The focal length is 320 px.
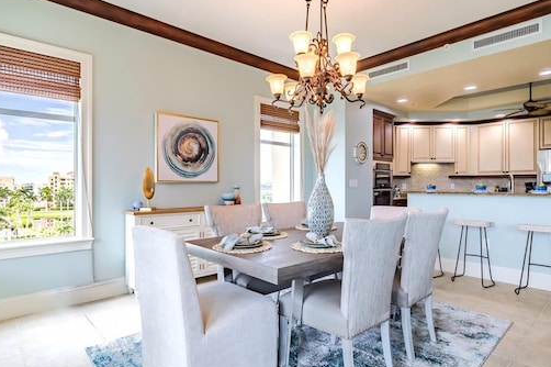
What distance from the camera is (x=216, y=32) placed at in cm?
381

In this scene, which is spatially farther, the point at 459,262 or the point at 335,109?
the point at 335,109

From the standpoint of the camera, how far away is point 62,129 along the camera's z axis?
10.4ft

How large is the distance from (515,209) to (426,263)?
7.74ft

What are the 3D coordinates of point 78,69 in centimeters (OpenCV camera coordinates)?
(-188, -109, 317)

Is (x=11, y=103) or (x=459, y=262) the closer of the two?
(x=11, y=103)

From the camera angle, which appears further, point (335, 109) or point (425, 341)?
point (335, 109)

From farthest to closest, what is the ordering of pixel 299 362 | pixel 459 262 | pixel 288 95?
pixel 459 262, pixel 288 95, pixel 299 362

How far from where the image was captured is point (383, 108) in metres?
6.00

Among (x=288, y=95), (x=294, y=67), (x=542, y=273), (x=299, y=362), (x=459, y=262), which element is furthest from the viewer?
(x=294, y=67)

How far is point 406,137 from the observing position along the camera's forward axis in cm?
663

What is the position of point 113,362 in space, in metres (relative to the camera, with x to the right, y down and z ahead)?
(-1.03, 1.14, 2.10)

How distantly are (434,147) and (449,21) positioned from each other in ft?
11.7

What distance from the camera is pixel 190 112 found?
3.98 metres

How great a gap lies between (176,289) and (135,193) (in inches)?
93.4

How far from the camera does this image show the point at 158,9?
3.34 m

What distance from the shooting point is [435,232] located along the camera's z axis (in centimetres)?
211

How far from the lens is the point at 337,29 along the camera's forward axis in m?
3.71

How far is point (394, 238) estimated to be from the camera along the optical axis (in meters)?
1.75

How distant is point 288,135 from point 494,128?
4.21 metres

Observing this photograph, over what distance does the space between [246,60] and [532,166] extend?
17.8ft

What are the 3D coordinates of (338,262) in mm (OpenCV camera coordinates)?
(355, 438, 1788)

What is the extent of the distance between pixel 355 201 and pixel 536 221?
236 cm
